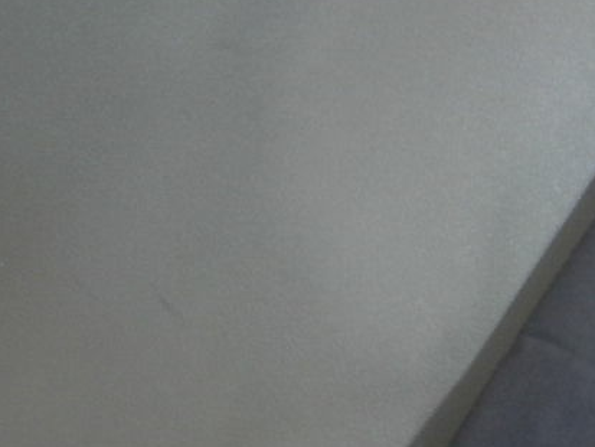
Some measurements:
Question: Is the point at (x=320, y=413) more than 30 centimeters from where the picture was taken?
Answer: No.

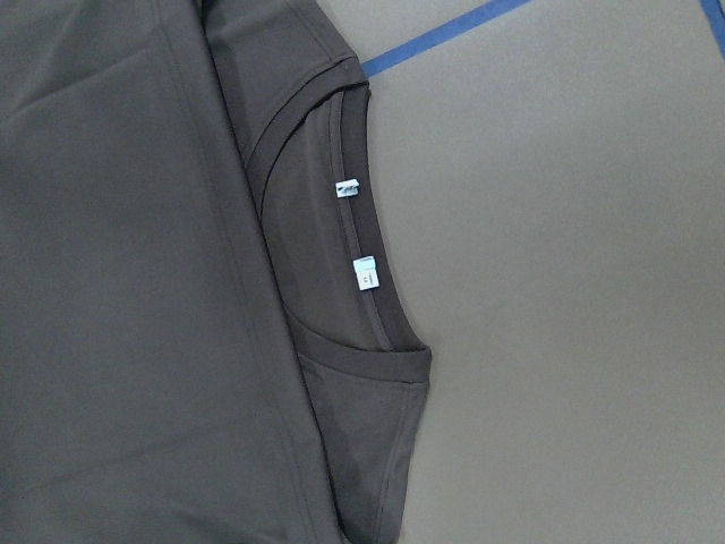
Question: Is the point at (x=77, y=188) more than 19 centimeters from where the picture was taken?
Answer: Yes.

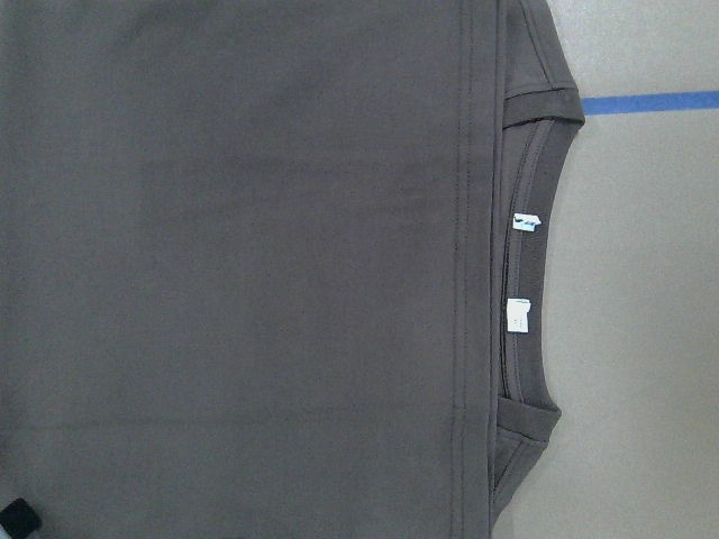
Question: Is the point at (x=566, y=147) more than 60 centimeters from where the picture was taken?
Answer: No.

